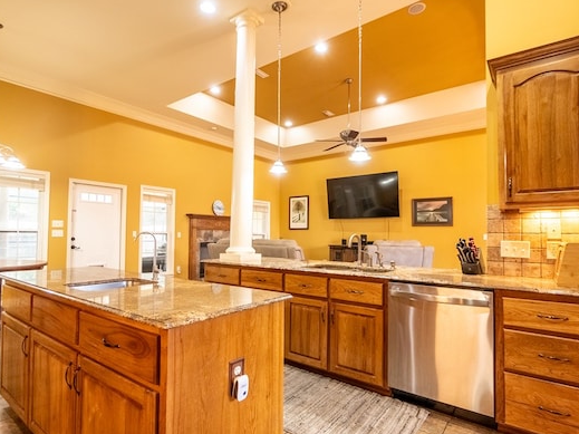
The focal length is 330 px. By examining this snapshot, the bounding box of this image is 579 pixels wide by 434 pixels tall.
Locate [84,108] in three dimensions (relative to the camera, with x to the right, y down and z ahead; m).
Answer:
(-3.30, -1.74, 5.09)

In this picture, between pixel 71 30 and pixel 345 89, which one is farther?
pixel 345 89

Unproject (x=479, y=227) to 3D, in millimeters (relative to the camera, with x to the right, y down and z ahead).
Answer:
(3461, 178, 6209)

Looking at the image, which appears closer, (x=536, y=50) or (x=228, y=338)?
(x=228, y=338)

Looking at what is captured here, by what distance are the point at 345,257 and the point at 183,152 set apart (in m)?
4.11

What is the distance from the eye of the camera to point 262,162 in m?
8.35

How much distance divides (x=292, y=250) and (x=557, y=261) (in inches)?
115

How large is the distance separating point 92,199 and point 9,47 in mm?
2276

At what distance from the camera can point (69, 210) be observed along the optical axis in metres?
4.92

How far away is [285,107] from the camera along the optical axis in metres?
6.61

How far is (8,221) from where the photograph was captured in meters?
4.42

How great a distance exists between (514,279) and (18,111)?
6.03 m

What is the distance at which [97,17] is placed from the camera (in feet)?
10.9

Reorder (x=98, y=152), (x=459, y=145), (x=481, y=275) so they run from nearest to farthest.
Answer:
(x=481, y=275)
(x=98, y=152)
(x=459, y=145)

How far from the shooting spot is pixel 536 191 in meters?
2.18

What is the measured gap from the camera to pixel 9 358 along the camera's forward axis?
196 centimetres

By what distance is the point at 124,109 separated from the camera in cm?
556

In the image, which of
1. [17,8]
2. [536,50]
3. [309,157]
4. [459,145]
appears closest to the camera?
[536,50]

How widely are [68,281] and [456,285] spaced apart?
2348 mm

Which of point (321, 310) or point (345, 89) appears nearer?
point (321, 310)

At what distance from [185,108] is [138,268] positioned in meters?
3.03

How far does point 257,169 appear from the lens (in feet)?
26.7

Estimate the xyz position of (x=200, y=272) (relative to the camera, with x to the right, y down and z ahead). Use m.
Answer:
(-1.85, 1.15, 6.73)
